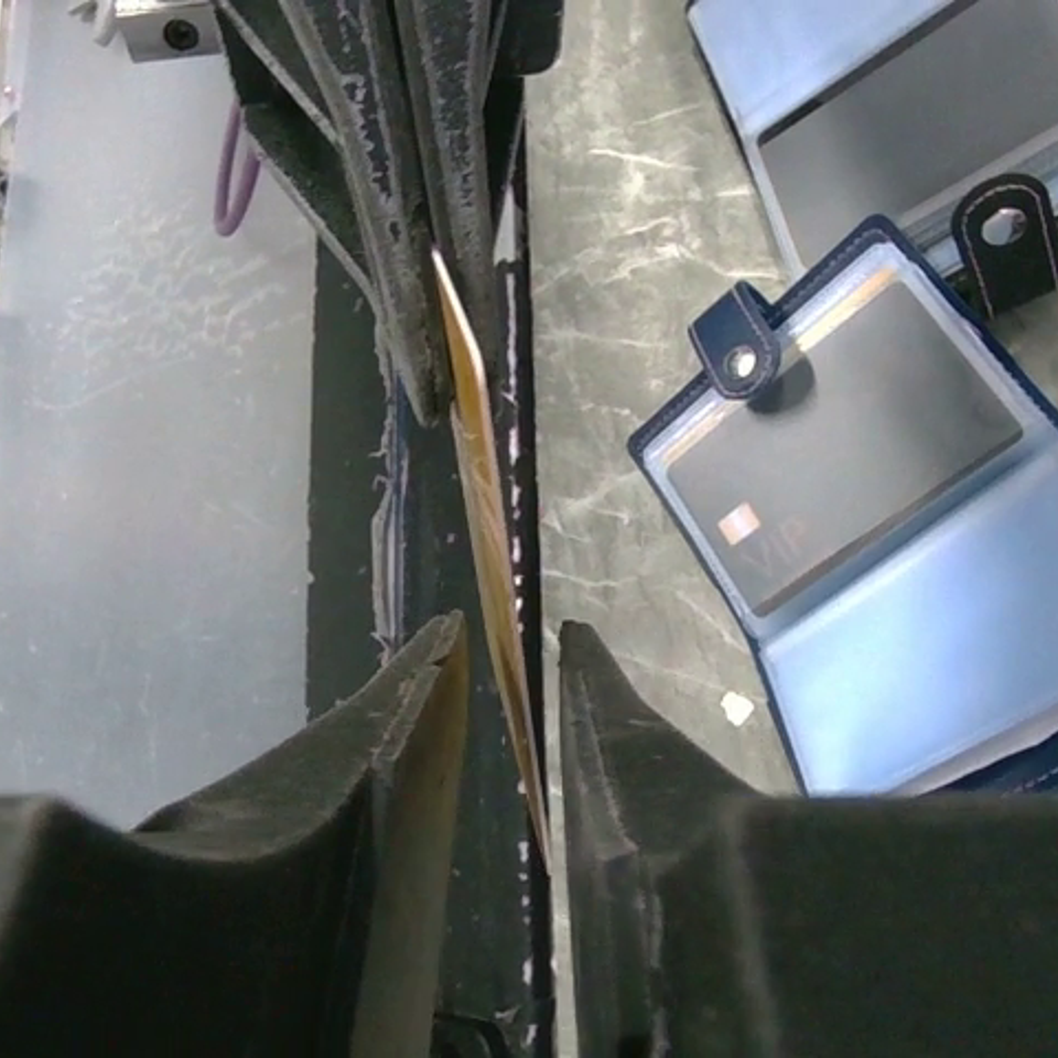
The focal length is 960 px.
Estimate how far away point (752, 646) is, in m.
0.28
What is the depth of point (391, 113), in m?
0.12
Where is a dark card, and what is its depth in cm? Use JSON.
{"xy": [816, 463], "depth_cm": 26.3}
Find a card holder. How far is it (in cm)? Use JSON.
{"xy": [997, 638], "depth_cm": 21.9}
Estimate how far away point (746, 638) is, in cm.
28.8
